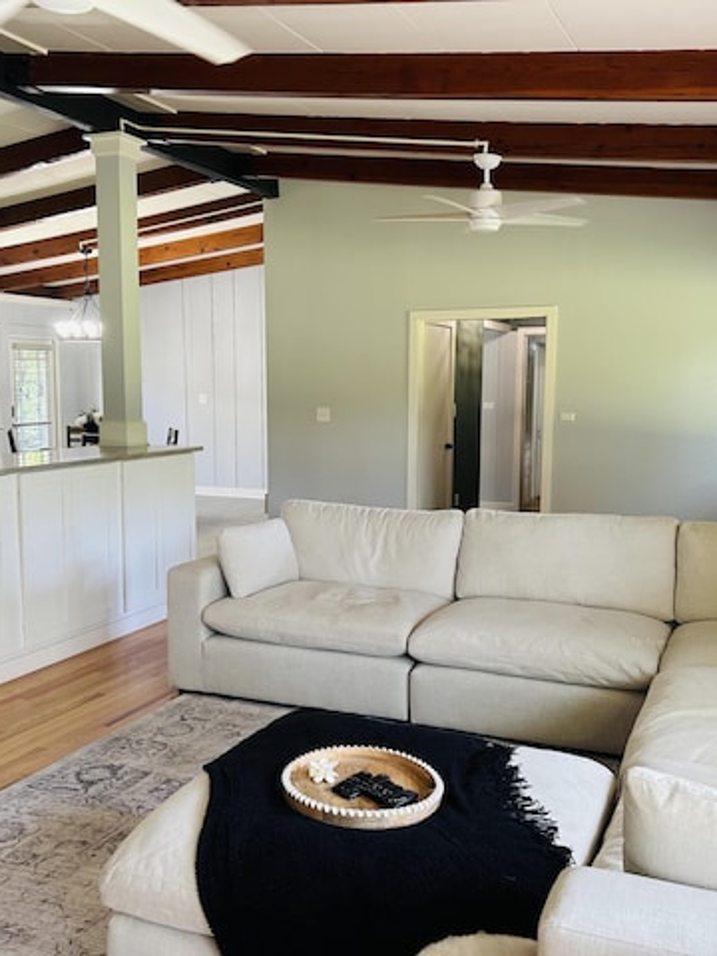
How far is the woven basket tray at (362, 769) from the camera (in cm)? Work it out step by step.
Edges: (279, 779), (444, 790)
Actual span ≈ 39.6 cm
Span in pixels = sqrt((444 - 279)^2 + (790 - 779)^2) = 165 px
Focal length ≈ 880 px
Distance from the camera = focal length * actual span / span in pixels = 880 * 39.6 / 165 = 211.2 cm
